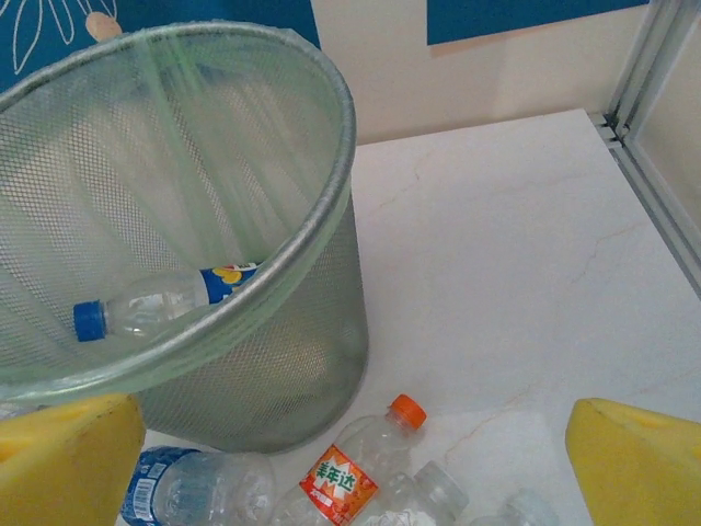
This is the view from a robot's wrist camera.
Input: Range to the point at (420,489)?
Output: 31.7 cm
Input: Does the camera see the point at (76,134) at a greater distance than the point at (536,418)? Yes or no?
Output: no
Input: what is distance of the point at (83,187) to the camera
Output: 33.5 cm
